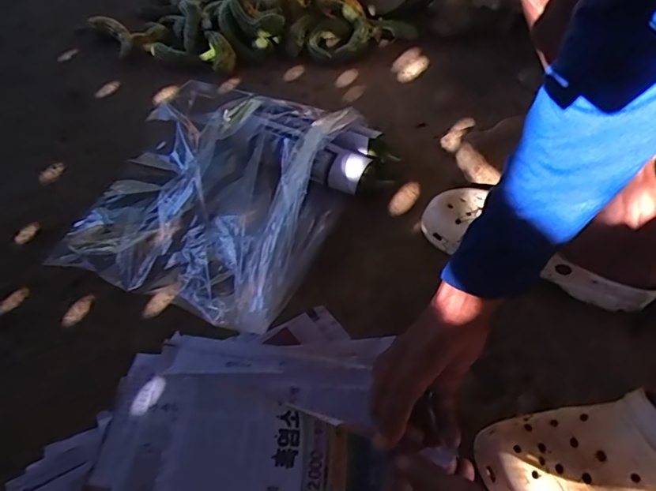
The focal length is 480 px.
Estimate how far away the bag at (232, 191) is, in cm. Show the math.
Opposite edges: (351, 108), (220, 328)
True size ~ 32.5 cm
Size in pixels = sqrt((351 - 220)**2 + (328 - 108)**2) = 256 px
Distance = focal length * true size / size in pixels = 480 * 32.5 / 256 = 60.9 cm
